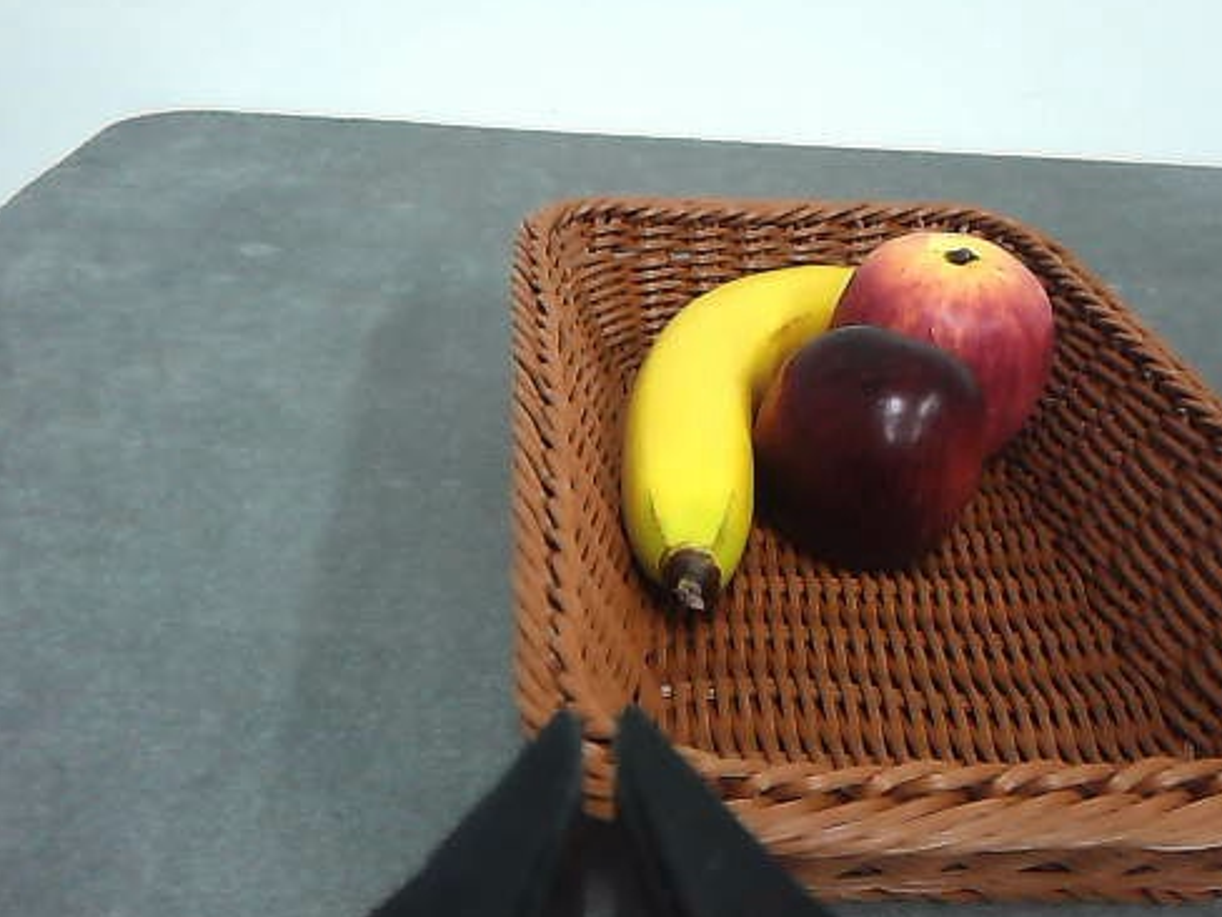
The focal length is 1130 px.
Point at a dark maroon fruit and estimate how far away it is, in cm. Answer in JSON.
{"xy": [870, 439], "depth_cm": 30.0}
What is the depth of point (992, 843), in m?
0.189
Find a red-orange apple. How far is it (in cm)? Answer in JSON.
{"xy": [955, 319], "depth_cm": 33.5}
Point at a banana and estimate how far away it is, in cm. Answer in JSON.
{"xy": [704, 427], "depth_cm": 31.3}
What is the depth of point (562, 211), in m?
0.412
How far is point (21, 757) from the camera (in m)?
0.266
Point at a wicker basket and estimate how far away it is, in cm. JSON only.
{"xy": [1183, 697], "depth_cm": 28.1}
